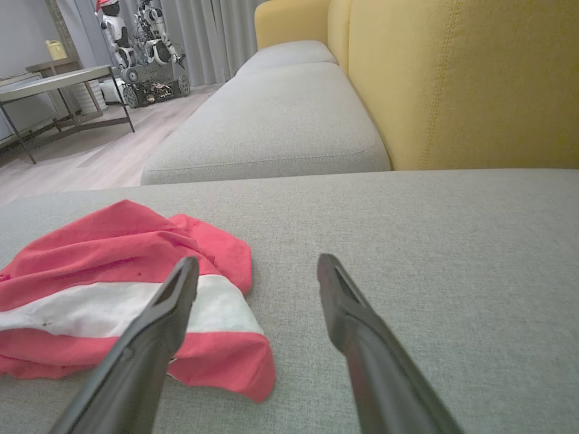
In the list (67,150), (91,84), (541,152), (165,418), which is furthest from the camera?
(91,84)

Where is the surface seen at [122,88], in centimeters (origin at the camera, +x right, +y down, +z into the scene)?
(-174.8, -135.3, 302.1)

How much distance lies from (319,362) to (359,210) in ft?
0.622

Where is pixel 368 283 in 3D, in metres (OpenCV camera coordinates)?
(0.064, 0.055, 0.251)

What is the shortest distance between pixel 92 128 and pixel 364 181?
2.628 m

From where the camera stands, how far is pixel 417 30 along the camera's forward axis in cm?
53.3

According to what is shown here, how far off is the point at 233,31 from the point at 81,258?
3836mm

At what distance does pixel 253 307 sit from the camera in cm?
23.6

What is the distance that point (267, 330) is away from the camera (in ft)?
0.720

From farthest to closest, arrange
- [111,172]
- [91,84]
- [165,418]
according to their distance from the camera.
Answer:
[91,84] → [111,172] → [165,418]

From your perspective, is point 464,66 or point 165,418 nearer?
point 165,418

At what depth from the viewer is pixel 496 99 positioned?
49.0cm

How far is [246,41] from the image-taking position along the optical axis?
3420 mm

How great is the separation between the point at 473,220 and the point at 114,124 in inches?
101.56

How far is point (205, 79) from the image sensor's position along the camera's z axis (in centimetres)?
361.0

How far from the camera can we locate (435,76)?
504 millimetres

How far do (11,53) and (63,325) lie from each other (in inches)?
135.80

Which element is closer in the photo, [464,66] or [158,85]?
[464,66]

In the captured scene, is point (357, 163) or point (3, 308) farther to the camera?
point (357, 163)

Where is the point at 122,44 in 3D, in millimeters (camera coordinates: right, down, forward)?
(-1799, -1864, 3113)

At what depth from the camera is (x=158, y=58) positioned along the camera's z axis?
305.4 centimetres

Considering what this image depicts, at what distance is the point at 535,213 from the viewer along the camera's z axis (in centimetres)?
32.5

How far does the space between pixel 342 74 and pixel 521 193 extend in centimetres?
106.1
